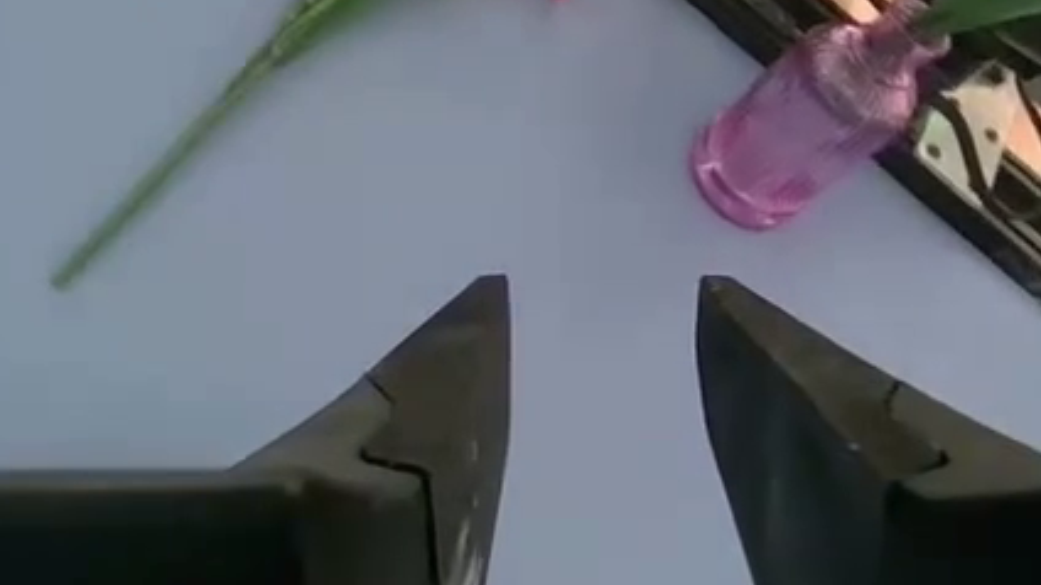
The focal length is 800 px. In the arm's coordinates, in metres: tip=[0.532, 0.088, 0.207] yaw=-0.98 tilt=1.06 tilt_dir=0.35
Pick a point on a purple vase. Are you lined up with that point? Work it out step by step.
Purple vase: pixel (828, 104)
Spot straight below the gripper: (324, 575)
Error right in the image ≈ 0.168 m
Error up in the image ≈ 0.182 m
Image right, in the arm's axes = (cos(yaw), sin(yaw)) = (cos(-0.98), sin(-0.98)) = (0.557, -0.830)
Image up, in the arm's axes = (-sin(yaw), cos(yaw)) = (0.830, 0.557)
Move = error right × image right + error up × image up = 0.168 × (0.557, -0.830) + 0.182 × (0.830, 0.557) = (0.245, -0.038) m
Goal = tip + move = (0.532, 0.088) + (0.245, -0.038) = (0.777, 0.050) m
Length of the move = √(0.245² + (-0.038)²) = 0.248 m
Lined up (within 0.02 m)? 0.248 ≥ 0.02, so no
